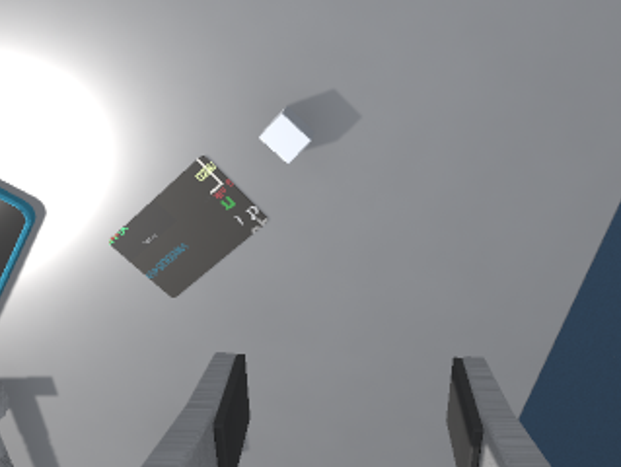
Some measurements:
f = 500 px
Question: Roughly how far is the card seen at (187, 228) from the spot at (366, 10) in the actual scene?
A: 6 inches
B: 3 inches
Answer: A: 6 inches

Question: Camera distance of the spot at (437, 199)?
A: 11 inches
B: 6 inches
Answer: A: 11 inches

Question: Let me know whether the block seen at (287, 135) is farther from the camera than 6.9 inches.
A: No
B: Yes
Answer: B: Yes

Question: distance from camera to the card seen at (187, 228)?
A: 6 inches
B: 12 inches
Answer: B: 12 inches

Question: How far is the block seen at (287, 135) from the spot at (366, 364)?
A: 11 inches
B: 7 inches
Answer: B: 7 inches

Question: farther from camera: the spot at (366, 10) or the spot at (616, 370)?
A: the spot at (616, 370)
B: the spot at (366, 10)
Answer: A: the spot at (616, 370)

